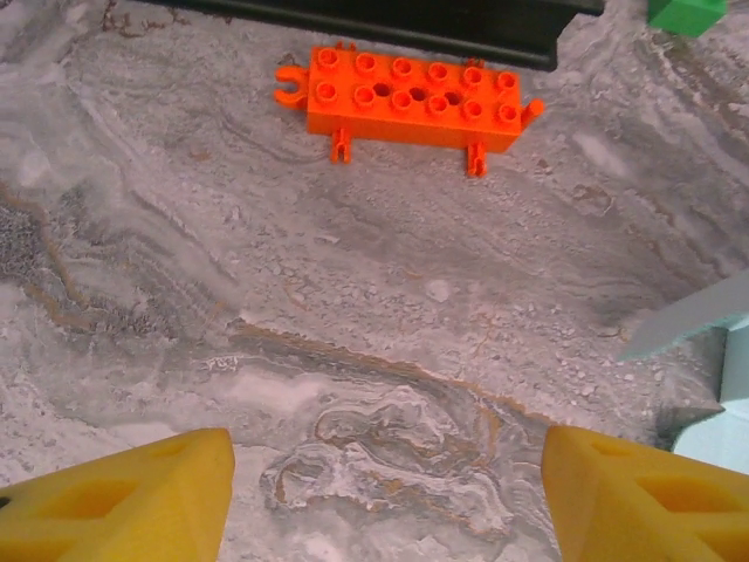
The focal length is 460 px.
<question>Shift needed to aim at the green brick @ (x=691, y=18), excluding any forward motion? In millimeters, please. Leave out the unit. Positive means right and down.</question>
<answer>(+165, -94)</answer>
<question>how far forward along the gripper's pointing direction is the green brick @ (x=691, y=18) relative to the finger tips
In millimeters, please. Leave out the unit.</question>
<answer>217</answer>
